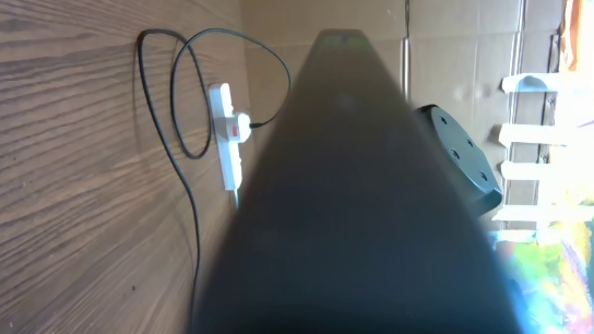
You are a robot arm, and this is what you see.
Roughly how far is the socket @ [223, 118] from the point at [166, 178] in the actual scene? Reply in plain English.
In the real scene, the socket @ [223, 118] and the point at [166, 178] are separated by 22.7 cm, point to point.

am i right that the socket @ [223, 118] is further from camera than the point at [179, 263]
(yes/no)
Yes.

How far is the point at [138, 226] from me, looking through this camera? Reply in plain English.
The photo places the point at [138, 226] at a depth of 37.6 cm.

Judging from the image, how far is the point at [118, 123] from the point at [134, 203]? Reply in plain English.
From the point at [118, 123] to the point at [134, 203] it is 8.3 cm.

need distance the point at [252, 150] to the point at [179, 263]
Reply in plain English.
The point at [252, 150] and the point at [179, 263] sit about 57.6 cm from each other.

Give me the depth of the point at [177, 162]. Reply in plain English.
The point at [177, 162] appears at a camera distance of 48.8 cm.

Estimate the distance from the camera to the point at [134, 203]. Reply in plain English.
In camera coordinates, the point at [134, 203] has a depth of 37.4 cm.

